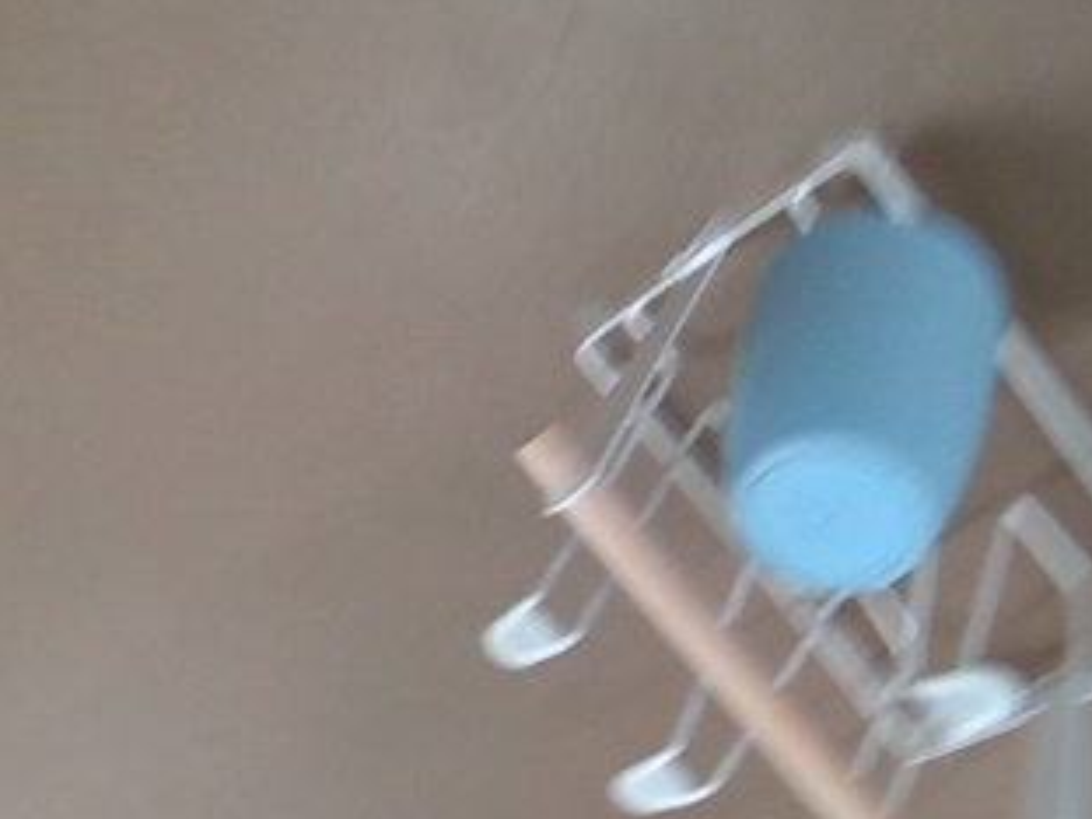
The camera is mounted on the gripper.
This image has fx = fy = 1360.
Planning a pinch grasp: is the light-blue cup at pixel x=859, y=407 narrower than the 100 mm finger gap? Yes.
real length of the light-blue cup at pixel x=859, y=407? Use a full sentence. In the real world, the longest dimension of the light-blue cup at pixel x=859, y=407 is about 107 mm.
